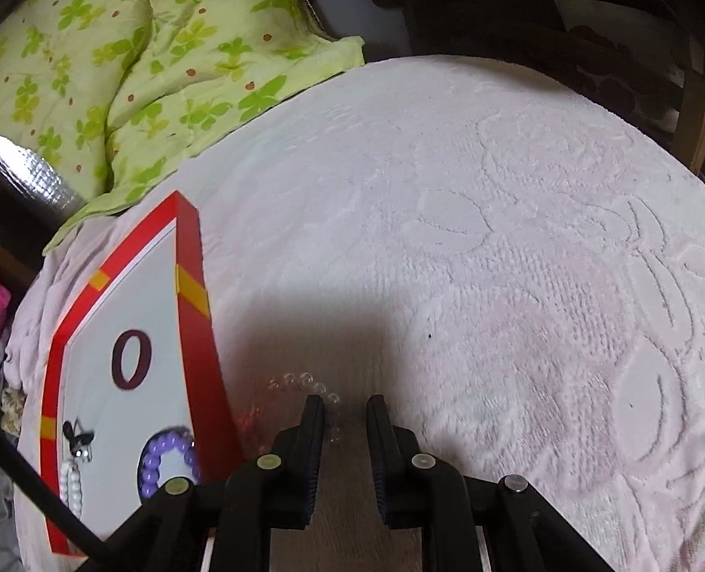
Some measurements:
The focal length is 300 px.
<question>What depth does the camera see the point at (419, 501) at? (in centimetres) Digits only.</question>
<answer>6.0</answer>
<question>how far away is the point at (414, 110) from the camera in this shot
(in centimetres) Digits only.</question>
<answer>24.7</answer>
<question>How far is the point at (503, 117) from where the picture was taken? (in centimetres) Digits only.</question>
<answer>20.6</answer>
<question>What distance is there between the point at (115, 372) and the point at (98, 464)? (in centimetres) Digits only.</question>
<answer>7.8</answer>
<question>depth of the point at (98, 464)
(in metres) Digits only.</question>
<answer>0.140</answer>
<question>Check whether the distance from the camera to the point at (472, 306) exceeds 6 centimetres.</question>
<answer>Yep.</answer>
